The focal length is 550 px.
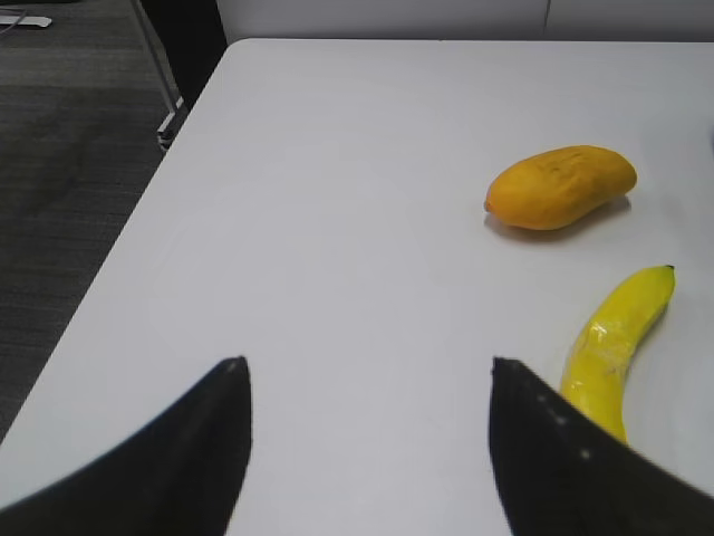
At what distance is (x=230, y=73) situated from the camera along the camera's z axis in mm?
622

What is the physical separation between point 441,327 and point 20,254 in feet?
4.515

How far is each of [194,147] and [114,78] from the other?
1665 millimetres

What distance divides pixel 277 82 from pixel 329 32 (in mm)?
123

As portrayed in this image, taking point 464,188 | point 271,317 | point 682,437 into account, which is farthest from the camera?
point 464,188

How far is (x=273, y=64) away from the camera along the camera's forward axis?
2.078ft

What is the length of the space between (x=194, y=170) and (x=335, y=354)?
0.240m

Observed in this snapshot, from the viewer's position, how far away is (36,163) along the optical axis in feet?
5.397

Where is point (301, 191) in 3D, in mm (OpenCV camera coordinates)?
(-53, -54, 488)

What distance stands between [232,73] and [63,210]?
3.668 feet

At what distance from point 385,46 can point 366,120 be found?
0.494 ft

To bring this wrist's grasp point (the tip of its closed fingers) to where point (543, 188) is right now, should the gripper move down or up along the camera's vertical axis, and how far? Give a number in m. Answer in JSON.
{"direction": "up", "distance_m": 0.081}

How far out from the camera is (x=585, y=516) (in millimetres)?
72

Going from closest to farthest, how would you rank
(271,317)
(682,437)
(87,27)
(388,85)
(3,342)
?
1. (682,437)
2. (271,317)
3. (388,85)
4. (3,342)
5. (87,27)

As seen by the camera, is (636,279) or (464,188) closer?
(636,279)

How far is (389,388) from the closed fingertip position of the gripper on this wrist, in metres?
0.246

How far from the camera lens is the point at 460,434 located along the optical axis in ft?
1.104

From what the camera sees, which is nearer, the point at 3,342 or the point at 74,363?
the point at 74,363

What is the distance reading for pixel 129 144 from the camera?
1.704 metres

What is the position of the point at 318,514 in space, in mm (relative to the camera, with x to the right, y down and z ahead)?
(-23, 146, 308)

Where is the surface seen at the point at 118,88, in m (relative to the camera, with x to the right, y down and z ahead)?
(-0.834, -0.564, 1.905)

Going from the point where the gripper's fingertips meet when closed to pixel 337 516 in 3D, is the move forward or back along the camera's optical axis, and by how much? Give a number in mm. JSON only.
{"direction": "forward", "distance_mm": 187}

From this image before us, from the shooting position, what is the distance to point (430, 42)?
66.0cm

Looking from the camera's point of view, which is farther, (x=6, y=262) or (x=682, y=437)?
(x=6, y=262)

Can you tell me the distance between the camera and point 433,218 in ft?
1.523

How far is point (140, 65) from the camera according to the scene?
78.90 inches

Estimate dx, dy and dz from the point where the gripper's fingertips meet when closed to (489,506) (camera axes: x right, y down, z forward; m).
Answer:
(0.070, 0.109, 0.188)
